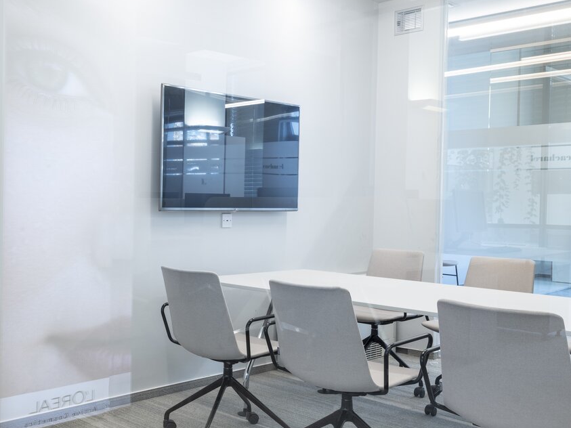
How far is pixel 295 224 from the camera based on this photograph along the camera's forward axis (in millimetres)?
2749

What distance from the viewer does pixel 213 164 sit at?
9.97ft

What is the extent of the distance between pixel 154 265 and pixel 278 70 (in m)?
1.21

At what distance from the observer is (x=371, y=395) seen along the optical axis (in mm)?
3251

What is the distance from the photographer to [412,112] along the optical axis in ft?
7.50

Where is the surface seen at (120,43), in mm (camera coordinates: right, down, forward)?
(-815, -839, 3168)

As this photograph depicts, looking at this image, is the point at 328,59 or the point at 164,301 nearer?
the point at 328,59

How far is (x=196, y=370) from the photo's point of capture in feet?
12.1

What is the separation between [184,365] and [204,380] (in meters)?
0.14

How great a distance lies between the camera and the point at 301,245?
108 inches

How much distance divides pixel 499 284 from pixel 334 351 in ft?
2.83

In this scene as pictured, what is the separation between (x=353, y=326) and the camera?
2830 millimetres

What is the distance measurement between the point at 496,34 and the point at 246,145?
3.64 ft

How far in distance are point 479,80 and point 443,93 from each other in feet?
0.36

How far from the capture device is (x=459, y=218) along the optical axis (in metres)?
2.25

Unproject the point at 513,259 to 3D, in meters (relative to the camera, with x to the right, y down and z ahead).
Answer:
(0.69, 0.14, 2.25)

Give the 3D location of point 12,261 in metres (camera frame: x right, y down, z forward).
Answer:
(-1.35, 0.24, 3.11)

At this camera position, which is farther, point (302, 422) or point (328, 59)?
point (302, 422)

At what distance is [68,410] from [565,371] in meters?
2.26

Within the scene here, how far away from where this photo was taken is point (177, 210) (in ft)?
10.5

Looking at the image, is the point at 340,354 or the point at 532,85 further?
the point at 340,354
